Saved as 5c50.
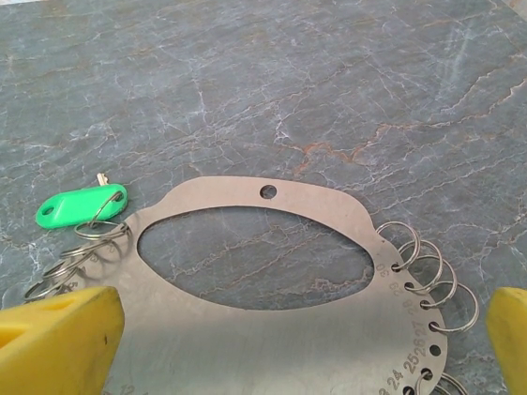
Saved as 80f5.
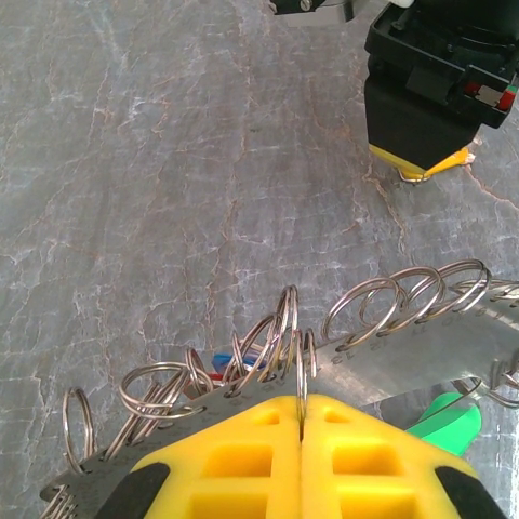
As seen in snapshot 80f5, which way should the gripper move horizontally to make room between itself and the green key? left
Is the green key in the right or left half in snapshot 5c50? left
